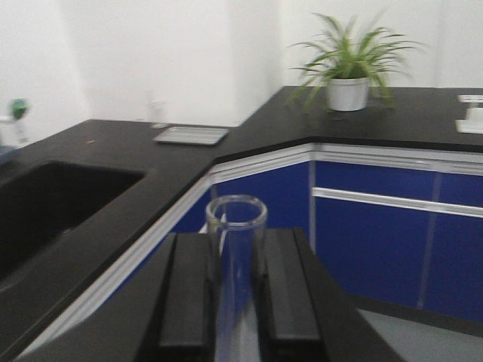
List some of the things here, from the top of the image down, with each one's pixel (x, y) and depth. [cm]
green potted plant: [346, 65], 137.8 cm
white object: [345, 95], 141.6 cm
white object: [155, 108], 142.1 cm
white object: [473, 122], 117.1 cm
silver metal tray: [177, 134], 132.0 cm
blue cabinet: [284, 191], 130.5 cm
black sink: [38, 207], 117.1 cm
blue cabinet: [194, 219], 109.8 cm
blue cabinet: [375, 251], 135.8 cm
blue cabinet: [455, 285], 129.7 cm

